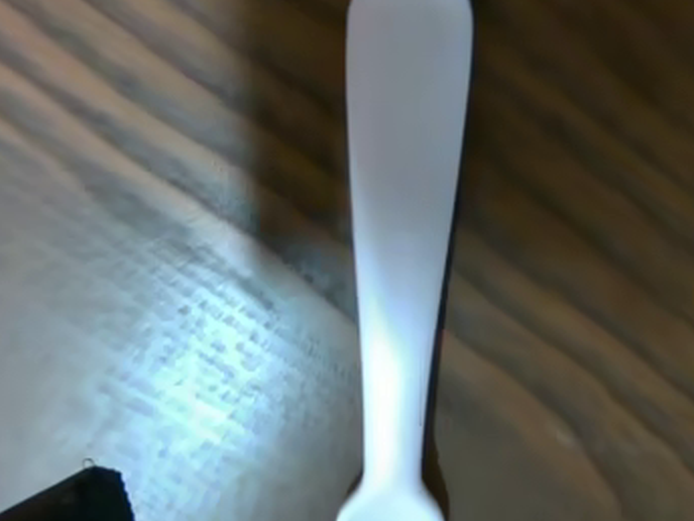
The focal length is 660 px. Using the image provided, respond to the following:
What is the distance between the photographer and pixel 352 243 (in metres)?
0.139

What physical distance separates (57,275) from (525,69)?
106 mm

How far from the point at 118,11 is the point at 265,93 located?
0.100 feet

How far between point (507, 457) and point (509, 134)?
2.97 inches

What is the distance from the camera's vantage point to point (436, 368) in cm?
14.6

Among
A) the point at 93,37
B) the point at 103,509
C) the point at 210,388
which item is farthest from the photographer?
the point at 210,388

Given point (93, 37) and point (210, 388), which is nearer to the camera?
point (93, 37)

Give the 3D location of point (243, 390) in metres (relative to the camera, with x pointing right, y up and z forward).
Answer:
(-0.023, -0.029, 0.151)

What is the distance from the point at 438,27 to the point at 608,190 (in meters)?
0.048

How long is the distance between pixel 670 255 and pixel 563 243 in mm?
24

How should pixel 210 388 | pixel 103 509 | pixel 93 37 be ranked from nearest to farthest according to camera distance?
pixel 103 509, pixel 93 37, pixel 210 388

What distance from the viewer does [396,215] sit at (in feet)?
0.442

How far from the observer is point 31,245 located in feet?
0.476

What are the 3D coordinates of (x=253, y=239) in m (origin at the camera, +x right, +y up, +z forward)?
(-0.019, 0.004, 0.140)

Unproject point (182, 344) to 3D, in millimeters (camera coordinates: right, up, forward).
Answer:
(-35, -19, 149)

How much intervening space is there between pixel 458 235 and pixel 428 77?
0.107 feet

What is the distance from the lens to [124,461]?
159 mm

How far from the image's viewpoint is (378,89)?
5.04 inches

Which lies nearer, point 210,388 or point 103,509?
point 103,509

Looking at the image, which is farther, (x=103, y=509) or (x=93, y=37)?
(x=93, y=37)

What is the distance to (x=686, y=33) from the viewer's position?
0.120 meters

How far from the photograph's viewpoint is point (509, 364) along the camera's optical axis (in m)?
0.144

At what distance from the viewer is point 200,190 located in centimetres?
13.8
